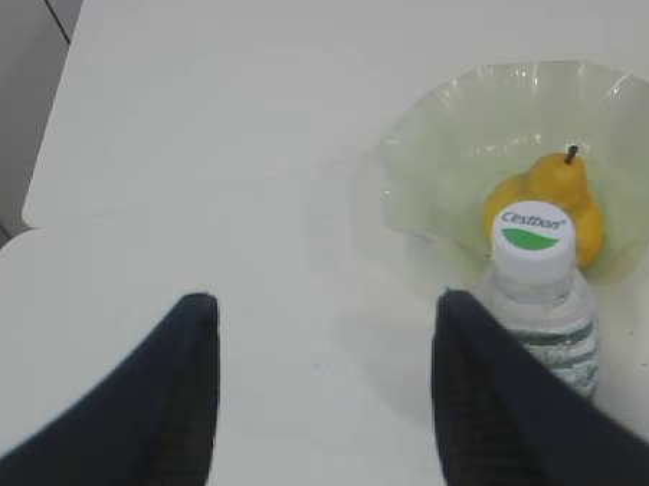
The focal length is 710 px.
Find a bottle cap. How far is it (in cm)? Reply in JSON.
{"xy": [533, 233], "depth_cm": 28.3}
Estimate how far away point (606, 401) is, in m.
0.409
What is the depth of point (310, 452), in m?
0.424
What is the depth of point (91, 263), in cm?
57.8
